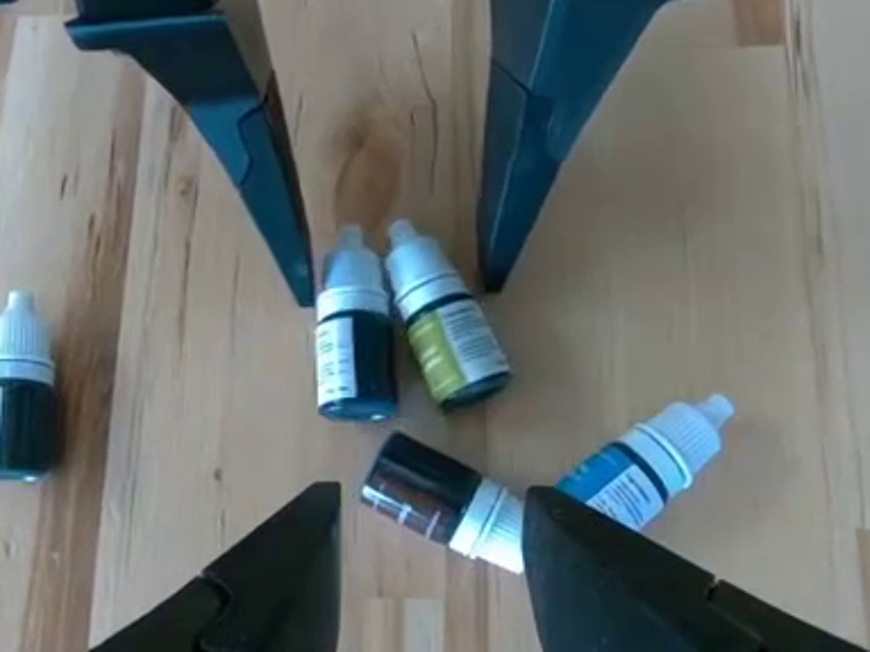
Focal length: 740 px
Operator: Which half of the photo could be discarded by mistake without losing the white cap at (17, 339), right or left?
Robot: right
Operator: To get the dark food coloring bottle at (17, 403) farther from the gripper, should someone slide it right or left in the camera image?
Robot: left
